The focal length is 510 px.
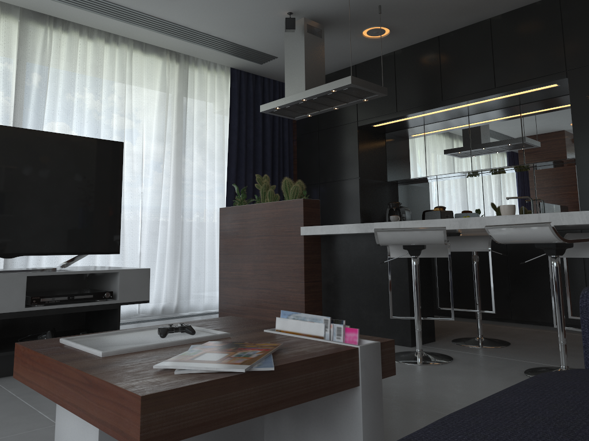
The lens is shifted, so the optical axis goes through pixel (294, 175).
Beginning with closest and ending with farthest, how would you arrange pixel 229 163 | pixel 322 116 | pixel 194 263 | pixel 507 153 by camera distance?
pixel 507 153
pixel 194 263
pixel 229 163
pixel 322 116

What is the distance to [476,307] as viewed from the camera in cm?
325

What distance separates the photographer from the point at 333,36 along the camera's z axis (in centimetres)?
471

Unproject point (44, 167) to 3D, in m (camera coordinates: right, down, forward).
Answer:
(-1.41, -0.04, 2.87)

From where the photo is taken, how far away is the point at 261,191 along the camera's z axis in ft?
13.4

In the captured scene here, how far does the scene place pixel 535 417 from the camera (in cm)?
89

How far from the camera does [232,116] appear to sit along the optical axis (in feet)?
17.9

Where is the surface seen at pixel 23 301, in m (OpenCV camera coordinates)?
(-1.35, 0.63, 2.54)

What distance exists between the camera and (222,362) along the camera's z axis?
116cm

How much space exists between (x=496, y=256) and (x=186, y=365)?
11.7 ft

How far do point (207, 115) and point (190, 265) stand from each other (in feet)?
5.14

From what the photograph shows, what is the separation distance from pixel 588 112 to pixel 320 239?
2.18 metres

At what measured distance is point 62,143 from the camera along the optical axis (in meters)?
2.96

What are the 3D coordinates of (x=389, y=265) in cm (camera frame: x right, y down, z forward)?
(58, 55, 310)

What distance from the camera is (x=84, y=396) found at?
113cm

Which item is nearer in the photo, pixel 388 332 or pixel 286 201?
pixel 388 332

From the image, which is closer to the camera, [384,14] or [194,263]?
[384,14]

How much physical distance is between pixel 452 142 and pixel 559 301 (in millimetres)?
2813

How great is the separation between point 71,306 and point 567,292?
267 cm

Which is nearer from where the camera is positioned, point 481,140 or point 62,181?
point 62,181

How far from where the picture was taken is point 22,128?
2815 millimetres

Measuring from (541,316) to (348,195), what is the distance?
216 centimetres

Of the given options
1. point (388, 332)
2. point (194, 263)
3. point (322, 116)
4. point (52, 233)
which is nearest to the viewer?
point (52, 233)
